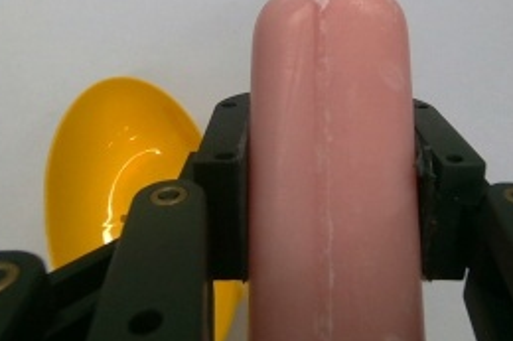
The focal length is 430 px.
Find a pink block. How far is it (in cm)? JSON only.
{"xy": [336, 269], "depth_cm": 7.5}
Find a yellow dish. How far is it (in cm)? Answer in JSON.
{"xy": [127, 138], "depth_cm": 20.2}
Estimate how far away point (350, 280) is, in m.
0.075
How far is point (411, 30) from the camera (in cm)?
27.0
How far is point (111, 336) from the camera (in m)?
0.049
